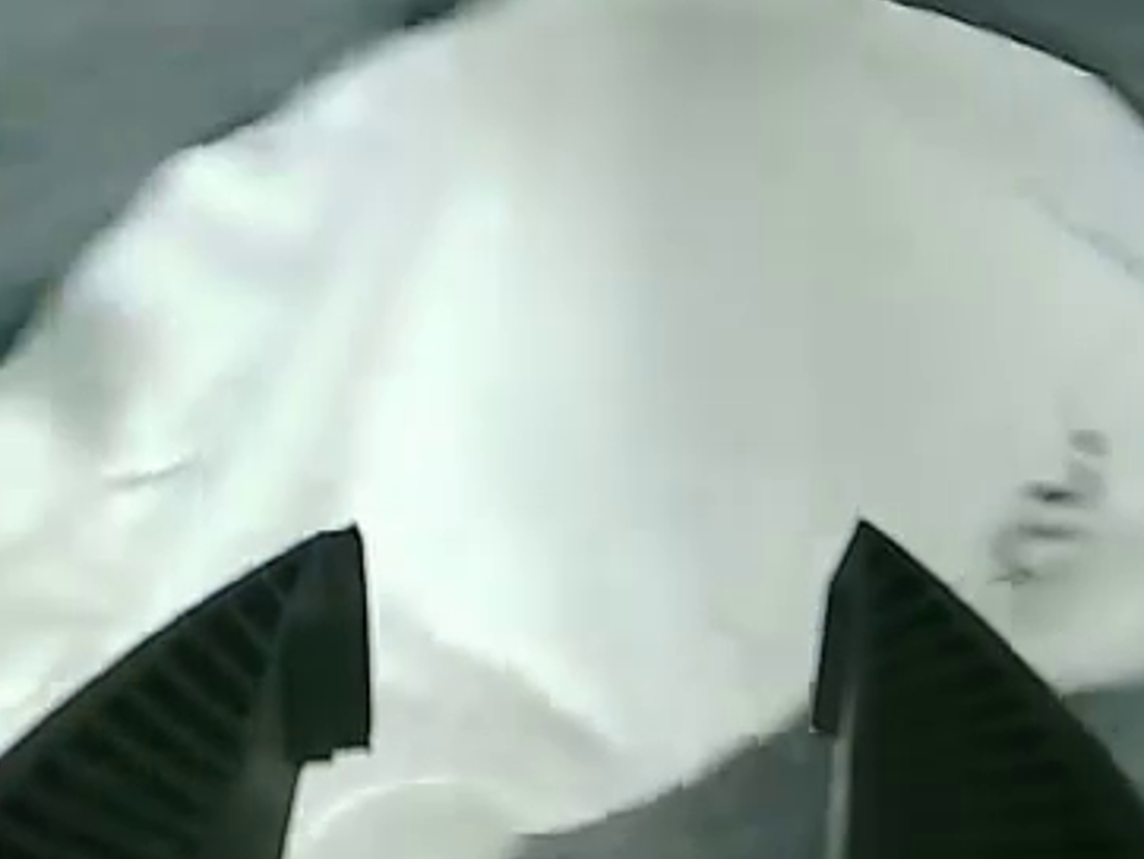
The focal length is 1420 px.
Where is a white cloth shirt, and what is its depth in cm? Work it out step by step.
Location: (662, 266)
Edge pixels: (323, 80), (581, 823)
Size in pixels = sqrt((581 - 323)**2 + (823 - 80)**2) = 787 px
Physical size ~ 13.8 cm
Depth = focal length * physical size / size in pixels = 1420 * 13.8 / 787 = 24.9 cm
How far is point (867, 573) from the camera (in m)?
0.120
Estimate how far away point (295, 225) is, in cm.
24.5
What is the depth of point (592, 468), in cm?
24.2
